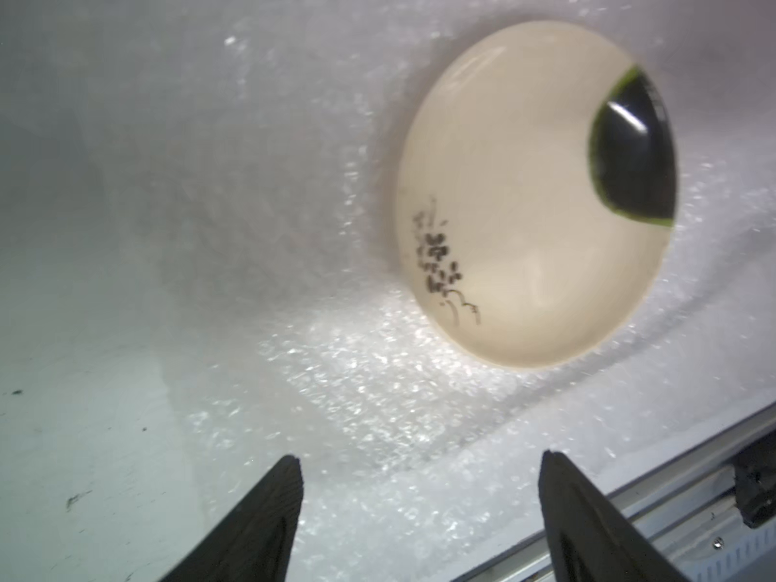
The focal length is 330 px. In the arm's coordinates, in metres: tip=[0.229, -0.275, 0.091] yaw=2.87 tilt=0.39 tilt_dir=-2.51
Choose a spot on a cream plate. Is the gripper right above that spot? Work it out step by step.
Cream plate: pixel (527, 201)
Spot straight below the gripper: (388, 363)
Gap right in the picture ≈ 0.075 m
Gap up in the picture ≈ 0.079 m
Picture right, in the arm's axes = (cos(yaw), sin(yaw)) = (cos(2.87), sin(2.87)) = (-0.963, 0.268)
Picture up, in the arm's axes = (-sin(yaw), cos(yaw)) = (-0.268, -0.963)
Move = gap right × picture right + gap up × picture up = 0.075 × (-0.963, 0.268) + 0.079 × (-0.268, -0.963) = (-0.093, -0.056) m
Target = tip + move = (0.229, -0.275) + (-0.093, -0.056) = (0.136, -0.331) m
Distance to move = √((-0.093)² + (-0.056)²) = 0.109 m
Lined up (within 0.02 m)? 0.109 ≥ 0.02, so no
